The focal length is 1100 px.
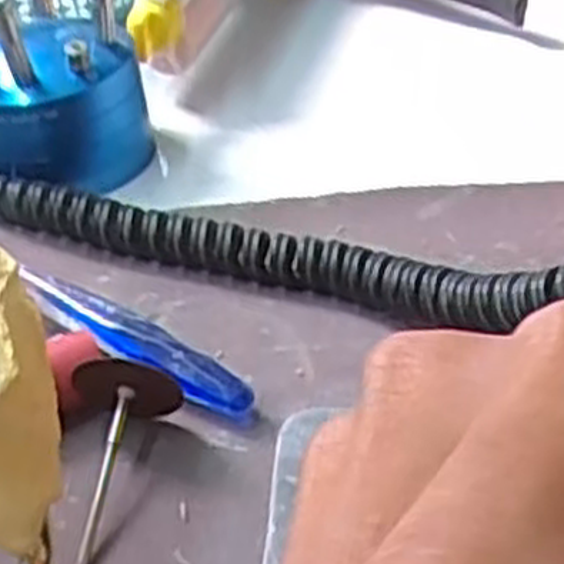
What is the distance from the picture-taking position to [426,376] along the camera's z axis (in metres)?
0.136

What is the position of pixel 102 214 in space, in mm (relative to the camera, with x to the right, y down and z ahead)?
(-51, -19, 324)

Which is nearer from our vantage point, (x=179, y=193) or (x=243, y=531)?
(x=243, y=531)

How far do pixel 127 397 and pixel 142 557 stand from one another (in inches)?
1.57

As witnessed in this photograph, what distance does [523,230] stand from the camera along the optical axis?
1.021 ft

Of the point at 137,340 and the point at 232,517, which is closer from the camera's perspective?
the point at 232,517

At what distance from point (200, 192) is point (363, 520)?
24.3 cm

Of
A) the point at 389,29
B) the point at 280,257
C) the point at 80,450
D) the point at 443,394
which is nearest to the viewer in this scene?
the point at 443,394

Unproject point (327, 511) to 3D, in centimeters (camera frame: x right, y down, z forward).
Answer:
(0.5, 2.7, 12.6)

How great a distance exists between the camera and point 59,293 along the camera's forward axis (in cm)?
29.4

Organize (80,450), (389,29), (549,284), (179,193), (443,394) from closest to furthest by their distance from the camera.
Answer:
(443,394) → (549,284) → (80,450) → (179,193) → (389,29)

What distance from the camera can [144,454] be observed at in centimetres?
25.9

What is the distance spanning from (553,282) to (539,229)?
0.313 ft

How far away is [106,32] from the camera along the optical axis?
13.73 inches

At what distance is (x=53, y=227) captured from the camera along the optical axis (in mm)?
330

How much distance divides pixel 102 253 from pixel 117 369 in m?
0.079

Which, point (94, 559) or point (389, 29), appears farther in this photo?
point (389, 29)

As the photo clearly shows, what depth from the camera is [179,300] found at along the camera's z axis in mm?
305

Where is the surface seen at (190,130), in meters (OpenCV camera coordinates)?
(-0.031, -0.052, 0.385)

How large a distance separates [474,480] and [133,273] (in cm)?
22.3

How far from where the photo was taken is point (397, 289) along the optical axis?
0.276m

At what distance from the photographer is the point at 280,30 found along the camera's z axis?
47.7cm

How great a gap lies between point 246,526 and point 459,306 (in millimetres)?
70
